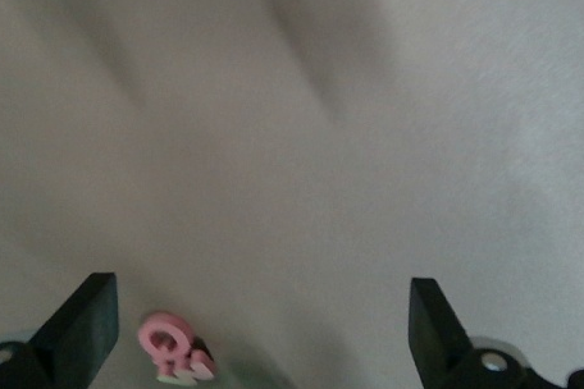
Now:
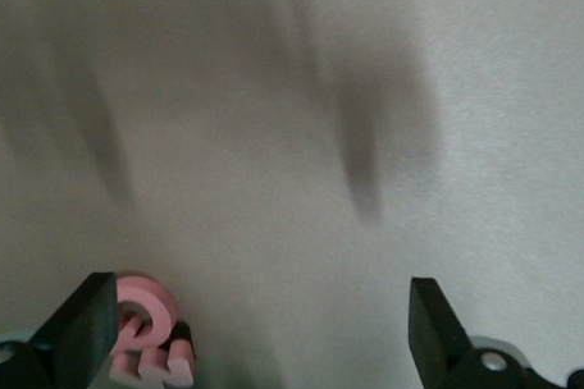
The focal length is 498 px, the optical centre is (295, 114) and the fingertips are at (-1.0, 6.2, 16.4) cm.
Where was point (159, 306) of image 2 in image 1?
[177, 331]
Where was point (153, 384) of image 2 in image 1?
[187, 380]
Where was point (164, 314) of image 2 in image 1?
[182, 336]
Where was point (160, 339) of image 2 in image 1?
[183, 351]
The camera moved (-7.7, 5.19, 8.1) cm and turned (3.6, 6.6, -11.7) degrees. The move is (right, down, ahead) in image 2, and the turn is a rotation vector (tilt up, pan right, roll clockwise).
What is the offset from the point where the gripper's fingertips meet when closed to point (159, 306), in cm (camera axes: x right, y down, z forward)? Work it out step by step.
Match in image 1: (177, 331)
Lens distortion: small
With the camera's turn undone = (177, 331) rotated by (-3.6, -6.6, 11.7) degrees = (62, 342)
Disparity in x = 62 − 159 = -97 px
Pixels from centre = 62 − 295 = -233 px
Depth = (focal length × move right − pixels from centre × move ahead) ÷ disparity = (498 × (-7.7) − (-233) × 8.1) ÷ (-97) = (-3834.6 − (-1887.3)) ÷ (-97) = -1947.3 ÷ (-97) = 20.1 cm
Right of the camera = (x − centre x) × depth ÷ focal length = (159 − 295) × 20.1 ÷ 498 = -5.5 cm
Down from the camera = (y − centre y) × depth ÷ focal length = (306 − 114) × 20.1 ÷ 498 = 7.7 cm
Offset = (right, down, depth) − fingertips = (-5.5, 7.7, 20.1) − (-1.0, 6.2, 16.4) = (-4.5, 1.5, 3.7) cm
Between the fingers? no
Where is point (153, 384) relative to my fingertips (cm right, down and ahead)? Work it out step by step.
Match in image 1: (187, 380)
Lens distortion: small
With the camera's turn undone = (187, 380) rotated by (-3.6, -6.6, 11.7) degrees = (60, 397)
Disparity in x = 60 − 153 = -93 px
Pixels from centre = 60 − 295 = -235 px
Depth = (focal length × move right − pixels from centre × move ahead) ÷ disparity = (498 × (-7.7) − (-235) × 8.1) ÷ (-93) = (-3834.6 − (-1903.5)) ÷ (-93) = -1931.1 ÷ (-93) = 20.8 cm
Right of the camera = (x − centre x) × depth ÷ focal length = (153 − 295) × 20.8 ÷ 498 = -5.9 cm
Down from the camera = (y − centre y) × depth ÷ focal length = (384 − 114) × 20.8 ÷ 498 = 11.3 cm
Offset = (right, down, depth) − fingertips = (-5.9, 11.3, 20.8) − (-1.0, 6.2, 16.4) = (-4.9, 5.1, 4.4) cm
Between the fingers? no
